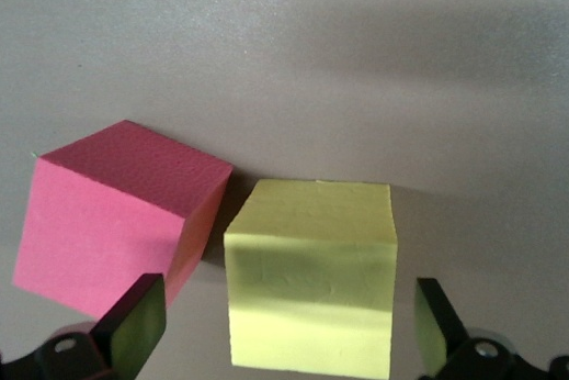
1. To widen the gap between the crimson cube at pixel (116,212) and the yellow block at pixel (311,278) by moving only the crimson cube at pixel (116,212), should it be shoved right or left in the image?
Left
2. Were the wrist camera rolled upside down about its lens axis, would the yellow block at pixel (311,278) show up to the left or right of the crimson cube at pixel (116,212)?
Left
